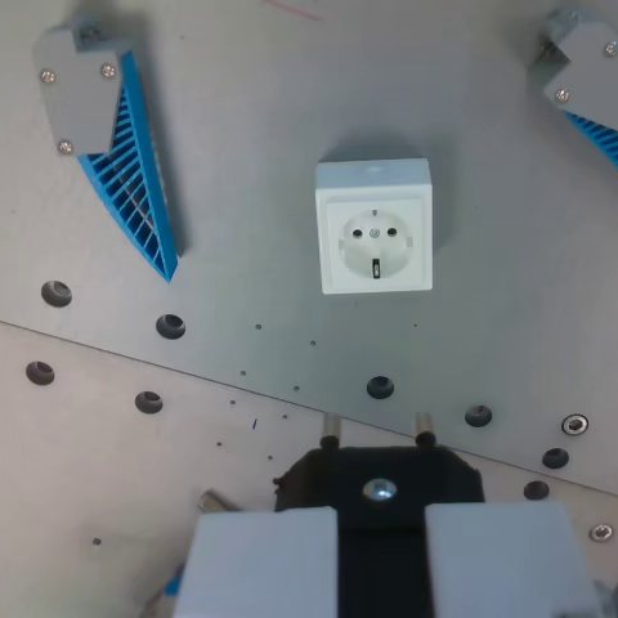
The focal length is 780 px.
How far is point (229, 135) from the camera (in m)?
0.437
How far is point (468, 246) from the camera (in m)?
0.467
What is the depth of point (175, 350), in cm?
49.9
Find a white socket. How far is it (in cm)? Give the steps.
Position in the image: (375, 205)
Endpoints: (372, 161), (378, 291)
Apparent size = √((378 - 372)² + (291 - 161)²) = 130 px
Real size ≈ 7.2 cm
Depth = focal length · real size / apparent size = 780 · 7.2 / 130 = 43.2 cm
